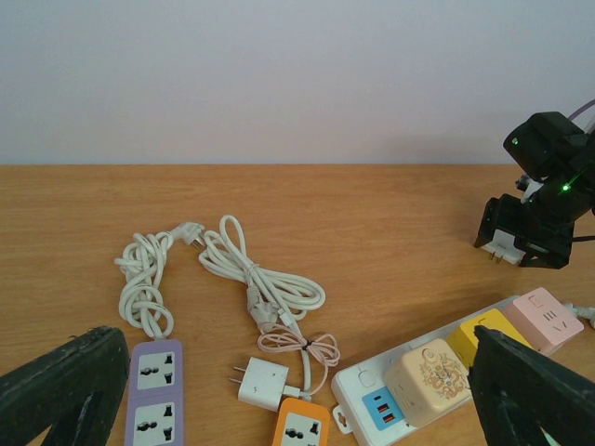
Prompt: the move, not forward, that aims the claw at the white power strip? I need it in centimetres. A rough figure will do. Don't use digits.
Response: right six centimetres / down twenty-five centimetres

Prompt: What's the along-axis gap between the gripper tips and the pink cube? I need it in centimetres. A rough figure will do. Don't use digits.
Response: twenty-five centimetres

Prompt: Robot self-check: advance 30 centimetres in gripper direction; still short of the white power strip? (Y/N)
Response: N

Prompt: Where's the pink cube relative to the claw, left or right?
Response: right

